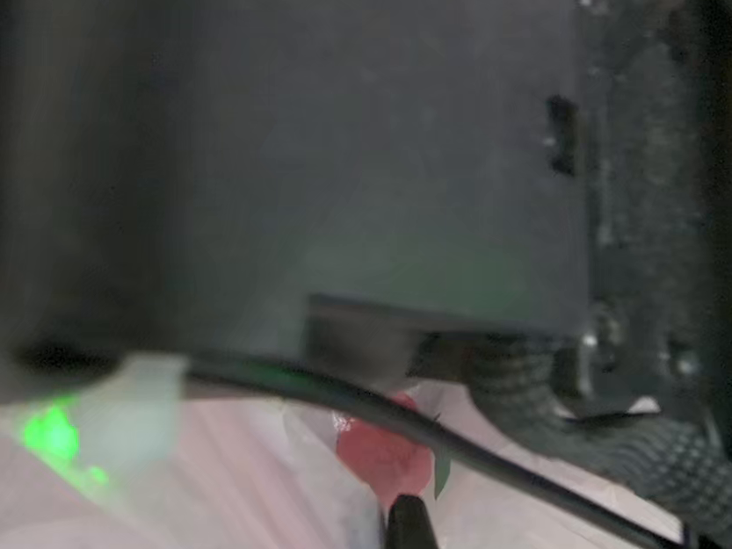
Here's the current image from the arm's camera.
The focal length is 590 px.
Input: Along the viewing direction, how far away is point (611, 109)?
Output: 6.6 centimeters
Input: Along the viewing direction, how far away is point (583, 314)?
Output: 6.1 centimeters
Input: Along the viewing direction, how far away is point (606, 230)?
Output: 6.5 centimeters
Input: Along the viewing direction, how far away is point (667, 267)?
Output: 7.2 centimeters
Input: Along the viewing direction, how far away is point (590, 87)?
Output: 6.3 centimeters
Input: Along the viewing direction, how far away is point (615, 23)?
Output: 6.7 centimeters
